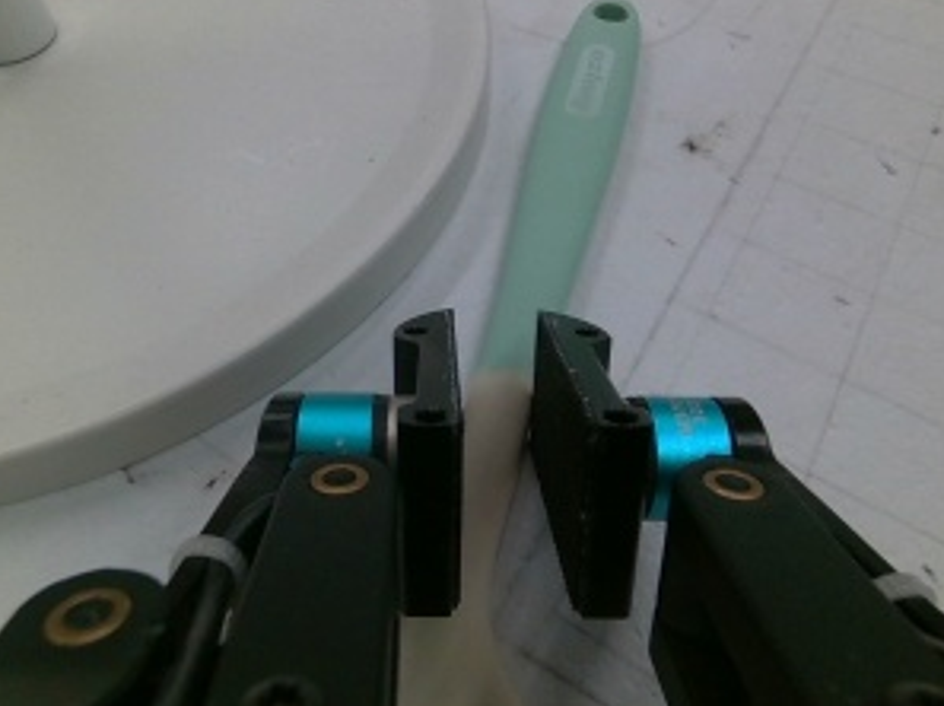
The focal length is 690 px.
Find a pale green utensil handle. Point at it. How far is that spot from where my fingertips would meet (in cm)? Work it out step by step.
Where the fingertips would meet: at (488, 386), depth: about 11.4 cm
Pale green utensil handle: at (586, 103), depth: about 14.5 cm
Ahead = object depth - fingertip depth = 14.5 - 11.4 = 3.1 cm
Right of the fingertips: about 2.3 cm
Down from the fingertips: about -5.7 cm
Straight-line distance = sqrt(ahead^2 + right^2 + down^2) = sqrt(3.1^2 + 2.3^2 + (-5.7)^2) = 6.9 cm
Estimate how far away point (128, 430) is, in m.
0.104
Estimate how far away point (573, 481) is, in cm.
7.7
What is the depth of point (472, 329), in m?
0.116
